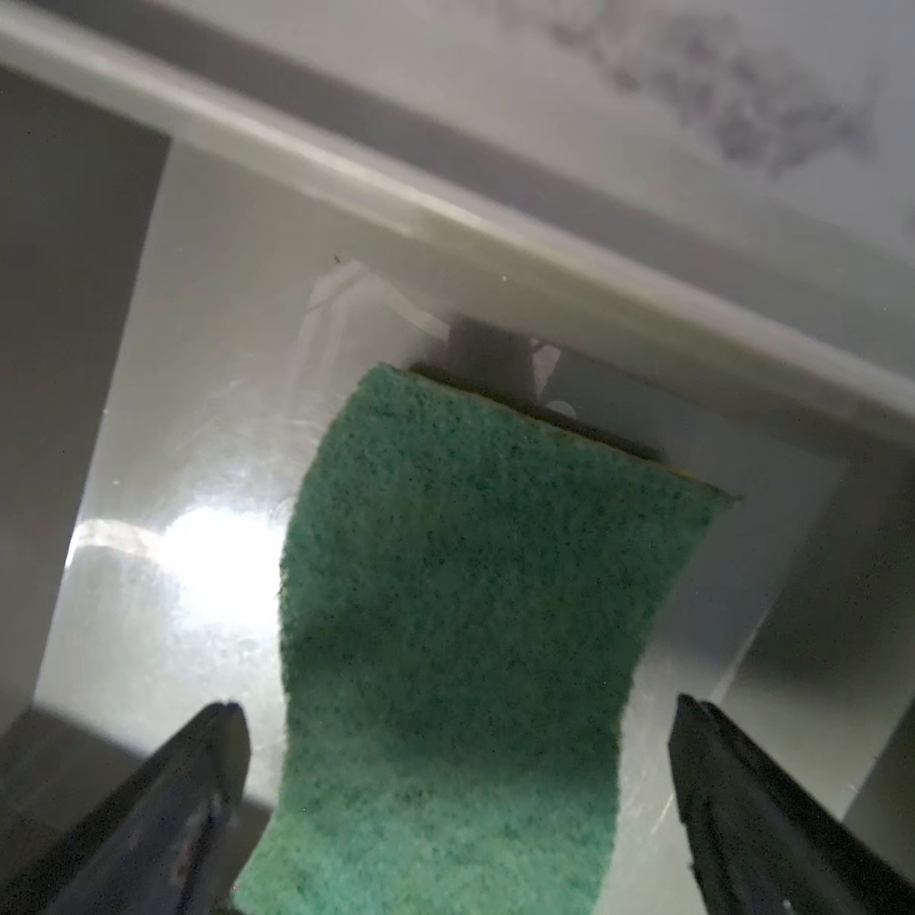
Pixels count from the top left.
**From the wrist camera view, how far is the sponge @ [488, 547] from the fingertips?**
35 mm from the fingertips.

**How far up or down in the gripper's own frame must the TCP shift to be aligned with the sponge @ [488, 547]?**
You'd move 34 mm up.

